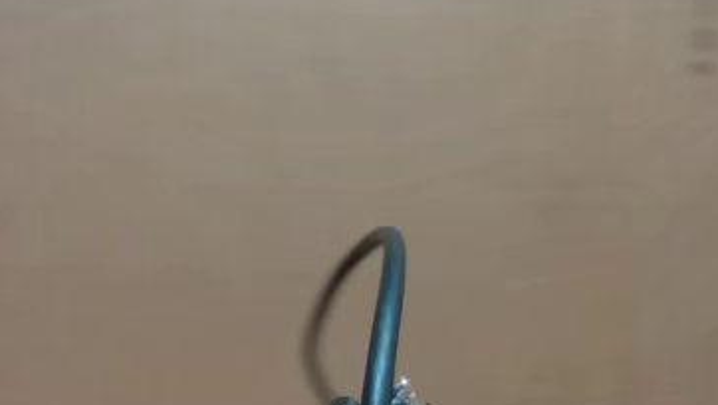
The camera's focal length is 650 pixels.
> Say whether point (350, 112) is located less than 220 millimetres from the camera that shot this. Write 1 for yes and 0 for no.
0
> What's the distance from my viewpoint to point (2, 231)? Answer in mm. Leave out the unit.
518
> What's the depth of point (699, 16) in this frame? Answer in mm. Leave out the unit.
524
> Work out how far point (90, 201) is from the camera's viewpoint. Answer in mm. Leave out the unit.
518
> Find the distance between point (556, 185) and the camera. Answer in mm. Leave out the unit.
559
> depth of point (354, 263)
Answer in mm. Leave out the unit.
559
